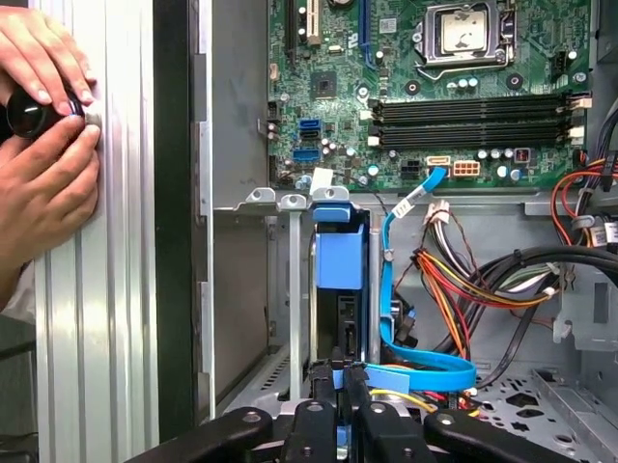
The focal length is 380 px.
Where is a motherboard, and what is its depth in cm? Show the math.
Pixel: (389, 91)
Opposite edges: (268, 95), (588, 95)
Size in pixels = 588 - 268 = 320 px
Physical size ≈ 24.3 cm
Depth = focal length × physical size / size in pixels = 380 × 24.3 / 320 = 28.9 cm
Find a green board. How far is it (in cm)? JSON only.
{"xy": [552, 26], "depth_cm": 28.5}
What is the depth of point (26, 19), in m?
0.343
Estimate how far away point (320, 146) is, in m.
0.324
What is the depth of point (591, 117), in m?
0.286
